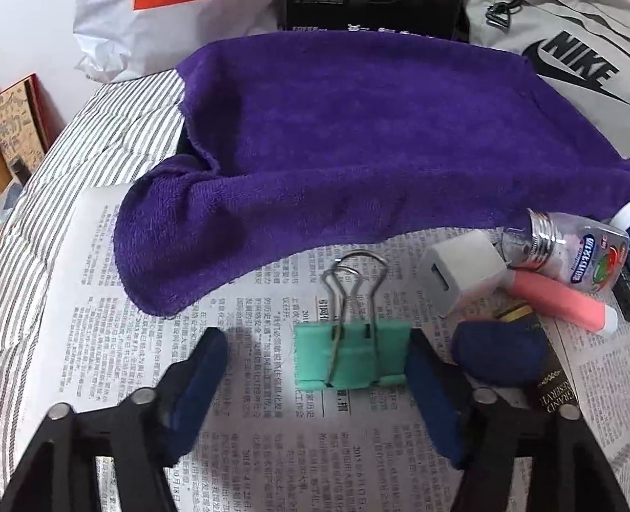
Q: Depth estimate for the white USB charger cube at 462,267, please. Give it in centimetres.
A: 11.6cm
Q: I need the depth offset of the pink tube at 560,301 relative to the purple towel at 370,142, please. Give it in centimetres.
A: -6.7cm
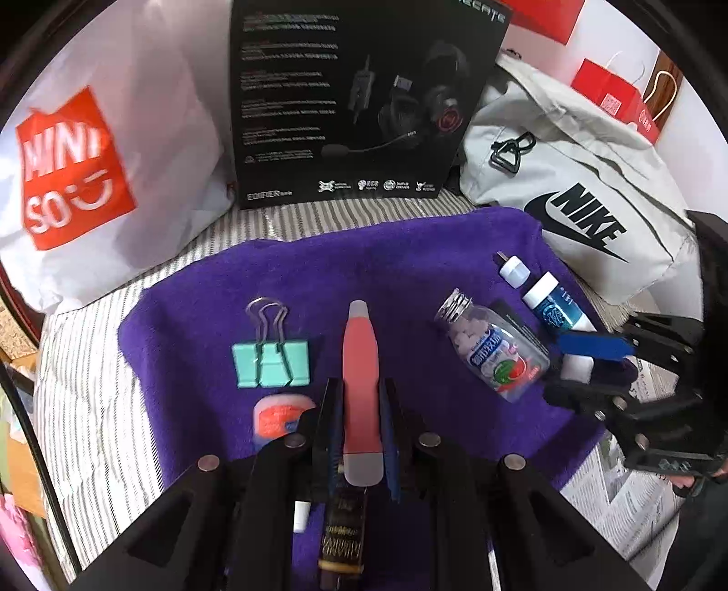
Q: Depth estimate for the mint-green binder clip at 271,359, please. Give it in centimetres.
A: 14.6cm
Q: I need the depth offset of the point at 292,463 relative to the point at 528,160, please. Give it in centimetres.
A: -14.8cm
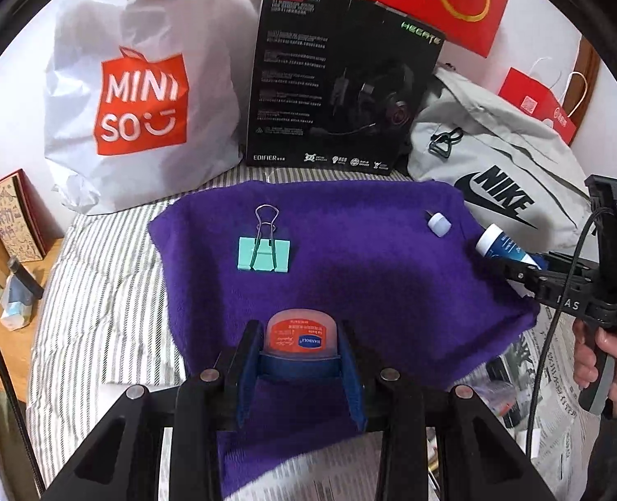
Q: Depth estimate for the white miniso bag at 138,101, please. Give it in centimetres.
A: 13.5cm
